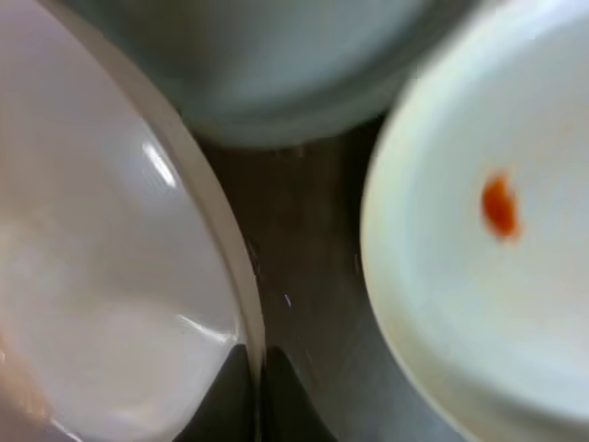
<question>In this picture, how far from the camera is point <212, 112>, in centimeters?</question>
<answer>18.1 centimeters</answer>
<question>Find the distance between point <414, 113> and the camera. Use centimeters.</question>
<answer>15.3 centimeters</answer>
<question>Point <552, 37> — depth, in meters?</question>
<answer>0.151 meters</answer>
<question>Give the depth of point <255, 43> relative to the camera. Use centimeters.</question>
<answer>17.0 centimeters</answer>
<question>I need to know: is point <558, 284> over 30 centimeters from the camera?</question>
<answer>nope</answer>
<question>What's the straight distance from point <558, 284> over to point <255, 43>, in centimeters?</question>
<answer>16.1 centimeters</answer>
